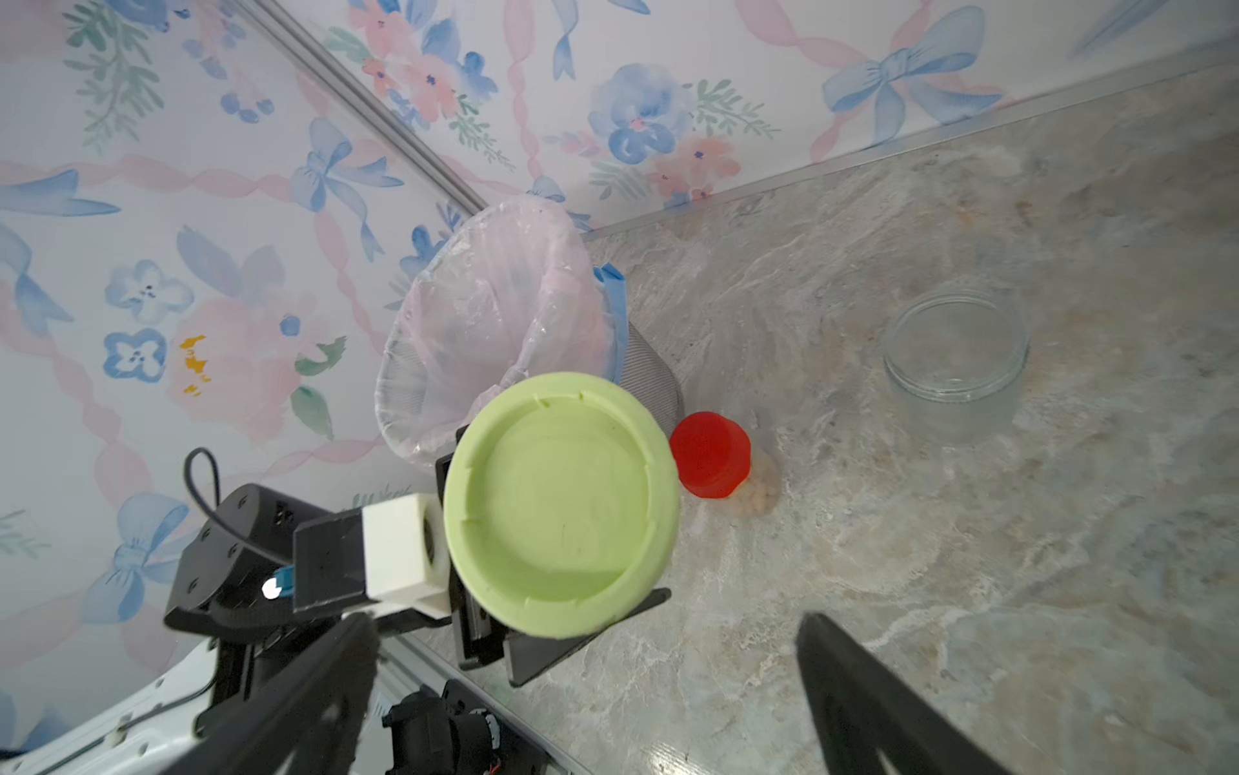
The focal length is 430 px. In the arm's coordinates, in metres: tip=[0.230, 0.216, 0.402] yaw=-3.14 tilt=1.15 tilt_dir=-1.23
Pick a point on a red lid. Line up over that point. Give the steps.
Red lid: at (710, 451)
Going straight down, the gripper lands at: (875, 677)
Offset right in the image ≈ -0.063 m
Offset up in the image ≈ 0.155 m
Image right, in the arm's axes = (cos(yaw), sin(yaw)) = (cos(-3.14), sin(-3.14)) = (-1.000, -0.002)
Image up, in the arm's axes = (-sin(yaw), cos(yaw)) = (0.002, -1.000)
Move = offset right × image right + offset up × image up = -0.063 × (-1.000, -0.002) + 0.155 × (0.002, -1.000) = (0.063, -0.155) m
Target = tip + move = (0.230, 0.216) + (0.063, -0.155) = (0.293, 0.061) m
Length of the move = √(0.063² + (-0.155)²) = 0.167 m
Lined up before the move (within 0.02 m)? 0.167 ≥ 0.02, so no
